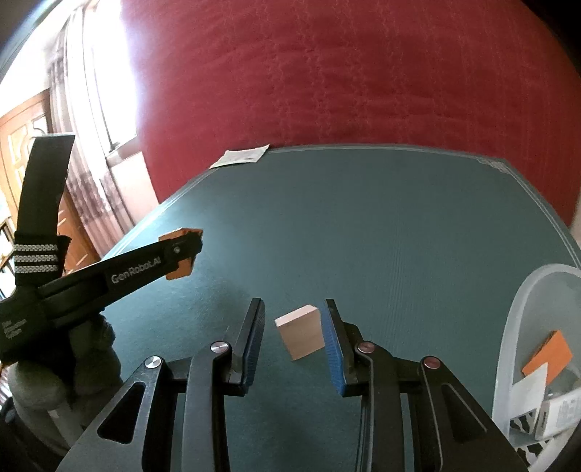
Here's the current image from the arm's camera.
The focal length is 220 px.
Operator: Tell me how far into the scene pixel x=335, y=120 sits, measured from the camera. Use a full sentence.
Robot: Looking through the camera, pixel x=335, y=120 is about 46.1 cm away.
Operator: ok so pixel x=351, y=103 and pixel x=326, y=383, which one is further away from the camera in this shot
Use a full sentence.
Robot: Of the two, pixel x=351, y=103 and pixel x=326, y=383, the farther is pixel x=351, y=103.
Operator: Okay, pixel x=393, y=348 versus pixel x=252, y=174: which one's closer to the camera? Use a full sentence.
Robot: For pixel x=393, y=348 versus pixel x=252, y=174, closer to the camera is pixel x=393, y=348.
Operator: Estimate how far from the lens pixel x=318, y=398 is. Use a full sentence.
Robot: The camera is separated from pixel x=318, y=398 by 11.2 cm.
Operator: How far away from the viewer does pixel x=296, y=350 sit? Use a full sentence.
Robot: Pixel x=296, y=350 has a depth from the camera of 13.2 cm.
Operator: Tell me the distance between pixel x=351, y=103 and pixel x=318, y=398. Use a full sentence.
Robot: The real-world distance between pixel x=351, y=103 and pixel x=318, y=398 is approximately 53.5 cm.
Operator: Distance between pixel x=393, y=348 and pixel x=335, y=120 please
Use a full sentence.
Robot: The distance separating pixel x=393, y=348 and pixel x=335, y=120 is roughly 49.4 cm.
